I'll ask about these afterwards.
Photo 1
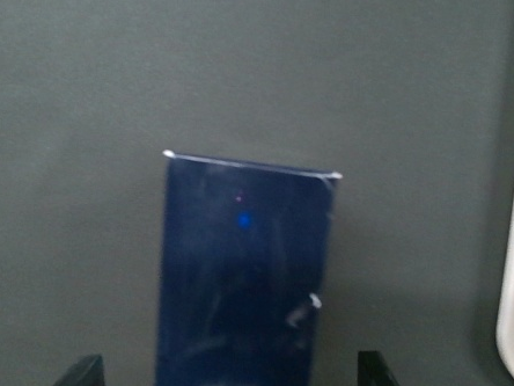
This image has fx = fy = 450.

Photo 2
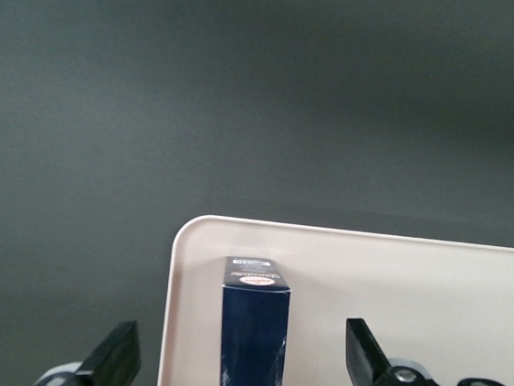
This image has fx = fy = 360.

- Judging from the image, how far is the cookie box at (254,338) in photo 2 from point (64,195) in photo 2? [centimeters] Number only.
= 24.0
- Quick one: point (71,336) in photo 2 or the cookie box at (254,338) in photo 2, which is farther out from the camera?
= point (71,336) in photo 2
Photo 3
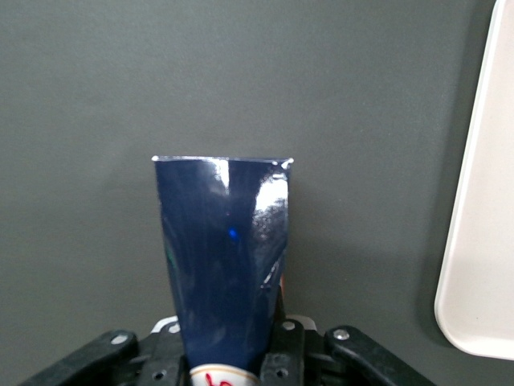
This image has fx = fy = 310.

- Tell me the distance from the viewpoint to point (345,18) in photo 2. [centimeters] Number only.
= 36.0
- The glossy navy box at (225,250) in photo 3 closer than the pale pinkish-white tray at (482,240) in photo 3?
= Yes
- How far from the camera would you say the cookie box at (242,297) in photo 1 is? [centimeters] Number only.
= 14.8
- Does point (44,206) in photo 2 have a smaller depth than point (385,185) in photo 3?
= No
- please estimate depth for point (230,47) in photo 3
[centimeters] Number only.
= 20.0
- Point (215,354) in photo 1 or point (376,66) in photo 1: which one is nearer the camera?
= point (215,354) in photo 1
